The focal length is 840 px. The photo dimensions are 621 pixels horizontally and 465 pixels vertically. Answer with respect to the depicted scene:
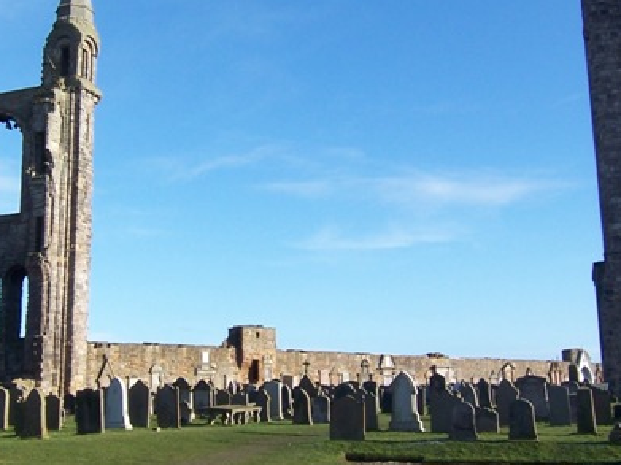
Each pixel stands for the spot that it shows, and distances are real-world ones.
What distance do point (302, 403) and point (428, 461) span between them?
10.2 meters

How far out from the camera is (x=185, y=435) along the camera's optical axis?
18549 millimetres

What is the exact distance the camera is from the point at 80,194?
1185 inches

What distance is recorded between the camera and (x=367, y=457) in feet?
47.9

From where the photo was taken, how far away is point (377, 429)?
64.1 feet

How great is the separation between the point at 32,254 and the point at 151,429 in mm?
10949

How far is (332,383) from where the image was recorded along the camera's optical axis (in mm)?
38775

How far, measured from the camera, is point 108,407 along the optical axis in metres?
20.6

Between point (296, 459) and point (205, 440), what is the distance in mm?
4076

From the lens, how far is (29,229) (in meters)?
29.8

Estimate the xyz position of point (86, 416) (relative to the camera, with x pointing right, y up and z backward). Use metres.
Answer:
(-5.15, -4.22, -19.12)

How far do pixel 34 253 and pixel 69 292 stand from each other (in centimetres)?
187

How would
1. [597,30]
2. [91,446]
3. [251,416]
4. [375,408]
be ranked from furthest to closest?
[597,30] → [251,416] → [375,408] → [91,446]

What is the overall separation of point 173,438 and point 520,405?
706 cm

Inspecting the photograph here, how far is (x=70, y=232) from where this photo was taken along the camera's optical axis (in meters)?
29.8

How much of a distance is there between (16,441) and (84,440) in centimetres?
133

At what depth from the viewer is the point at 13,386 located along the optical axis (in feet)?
83.6

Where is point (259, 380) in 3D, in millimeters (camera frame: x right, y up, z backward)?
(-2223, -6339, -36225)

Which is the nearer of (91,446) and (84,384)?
(91,446)

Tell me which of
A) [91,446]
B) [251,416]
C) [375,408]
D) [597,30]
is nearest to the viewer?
[91,446]

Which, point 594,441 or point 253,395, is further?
point 253,395

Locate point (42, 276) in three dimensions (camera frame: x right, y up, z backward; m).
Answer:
(-9.27, -1.54, -28.58)
